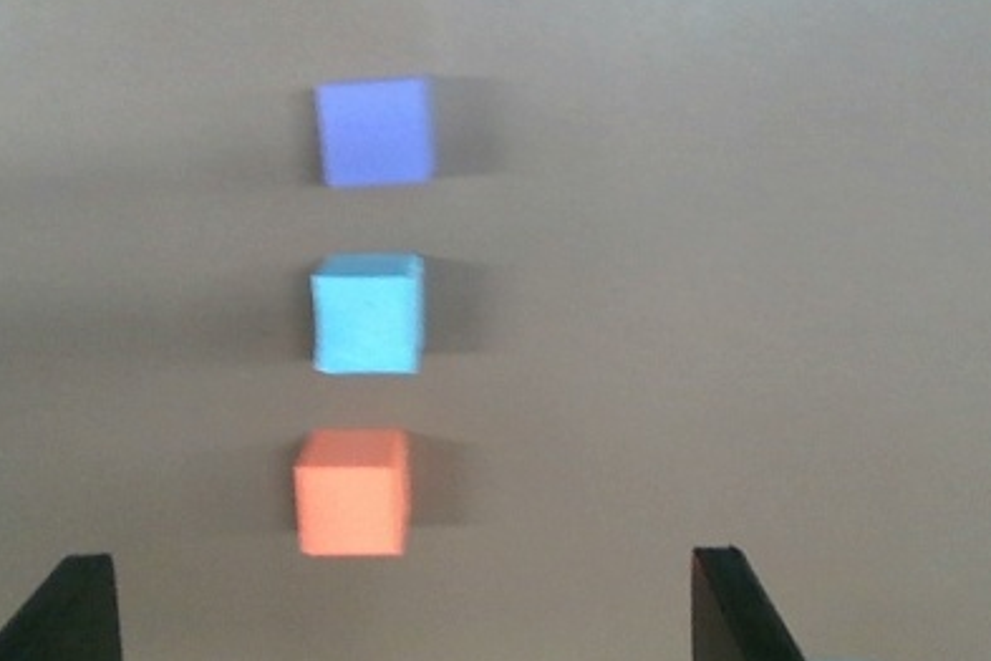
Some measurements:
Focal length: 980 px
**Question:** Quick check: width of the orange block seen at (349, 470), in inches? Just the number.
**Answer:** 3

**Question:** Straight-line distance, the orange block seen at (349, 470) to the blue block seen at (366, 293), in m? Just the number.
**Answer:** 0.12

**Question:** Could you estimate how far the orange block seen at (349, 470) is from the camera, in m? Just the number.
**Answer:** 0.62

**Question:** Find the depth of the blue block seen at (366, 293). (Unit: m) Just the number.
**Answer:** 0.59

